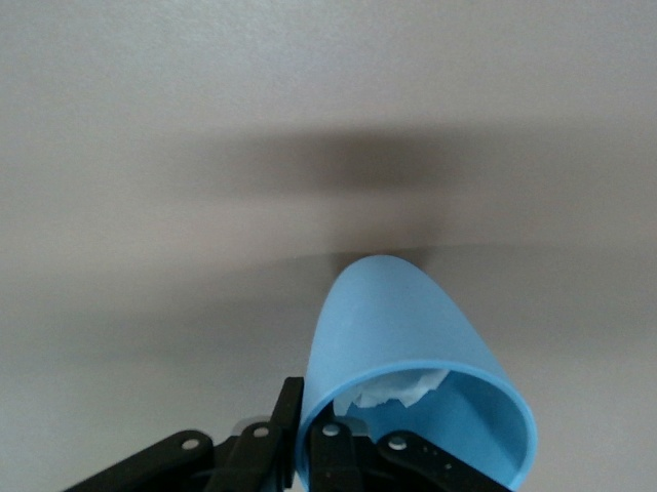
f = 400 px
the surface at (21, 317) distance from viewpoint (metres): 0.238
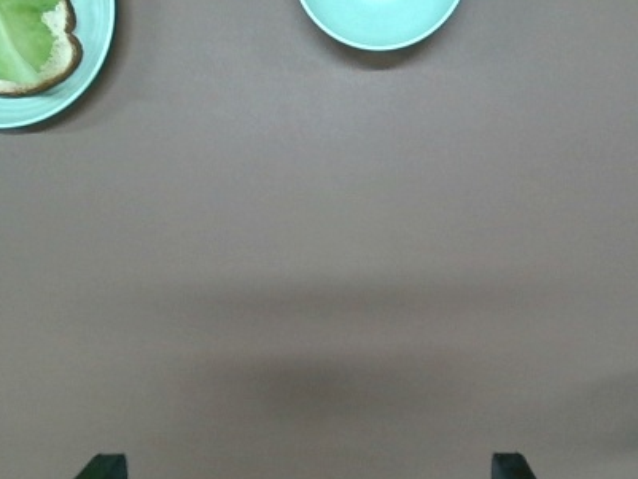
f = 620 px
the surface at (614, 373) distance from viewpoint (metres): 0.551
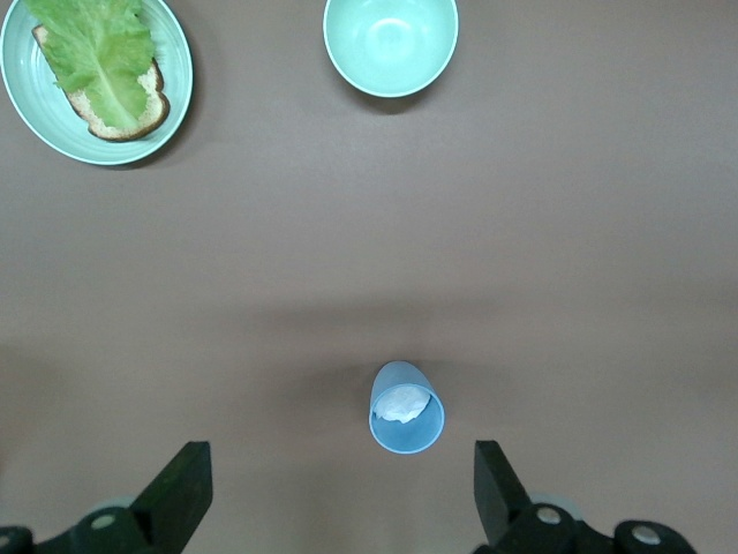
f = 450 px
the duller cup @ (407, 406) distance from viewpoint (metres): 0.528
